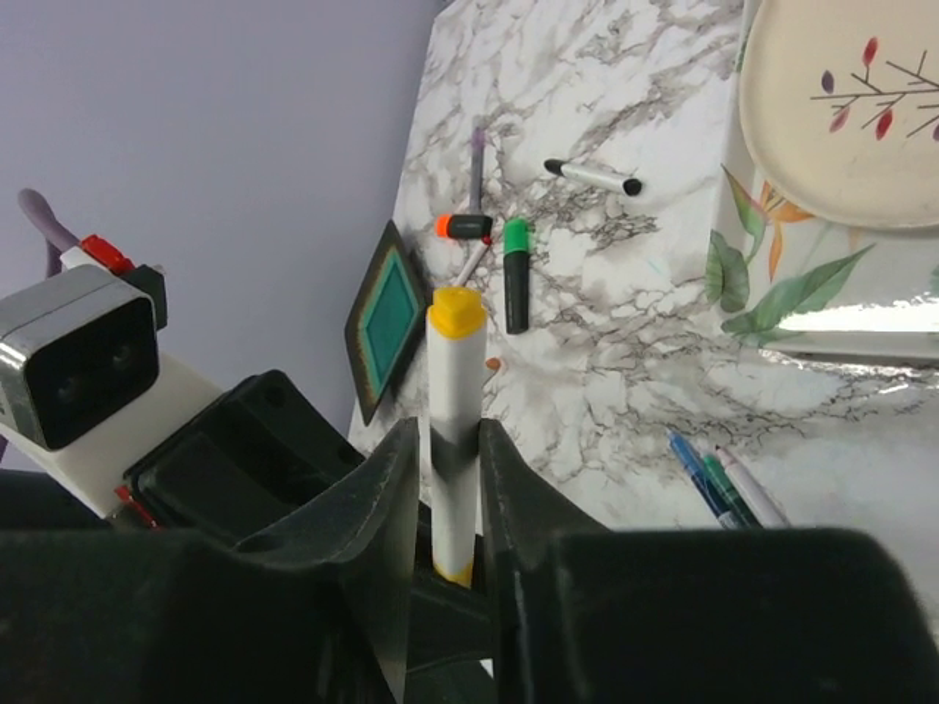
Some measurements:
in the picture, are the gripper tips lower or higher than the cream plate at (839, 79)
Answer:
lower
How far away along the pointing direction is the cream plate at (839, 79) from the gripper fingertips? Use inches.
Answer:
around 8.0 in
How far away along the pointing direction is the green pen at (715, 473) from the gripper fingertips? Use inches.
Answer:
around 2.8 in
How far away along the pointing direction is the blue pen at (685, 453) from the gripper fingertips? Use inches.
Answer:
around 3.6 in
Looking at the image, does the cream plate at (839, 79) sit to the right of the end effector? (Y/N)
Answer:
Y
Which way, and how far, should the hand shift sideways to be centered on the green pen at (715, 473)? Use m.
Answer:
right: 0.140 m
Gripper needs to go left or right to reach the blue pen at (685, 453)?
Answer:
right
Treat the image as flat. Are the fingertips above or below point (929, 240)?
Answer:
below
